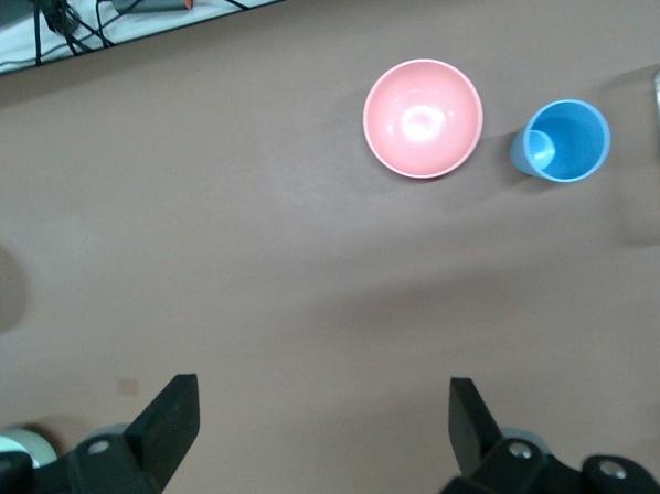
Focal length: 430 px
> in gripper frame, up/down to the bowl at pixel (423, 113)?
up by 0.163m
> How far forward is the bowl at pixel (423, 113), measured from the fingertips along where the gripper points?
approximately 0.387m
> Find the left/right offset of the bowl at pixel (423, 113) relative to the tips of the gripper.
right by 0.098m
